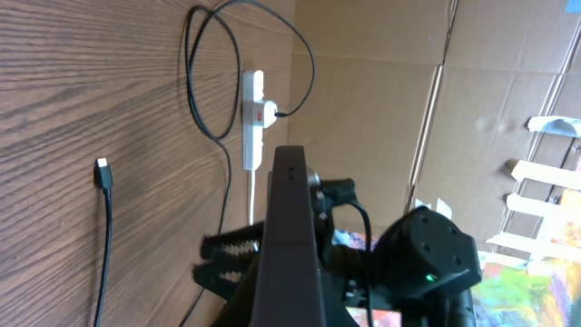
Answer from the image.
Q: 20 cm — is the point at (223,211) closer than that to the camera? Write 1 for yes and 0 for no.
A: 0
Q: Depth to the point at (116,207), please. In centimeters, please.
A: 29.8
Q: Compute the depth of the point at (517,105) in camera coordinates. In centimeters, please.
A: 84.2
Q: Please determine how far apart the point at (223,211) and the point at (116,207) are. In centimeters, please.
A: 27.6
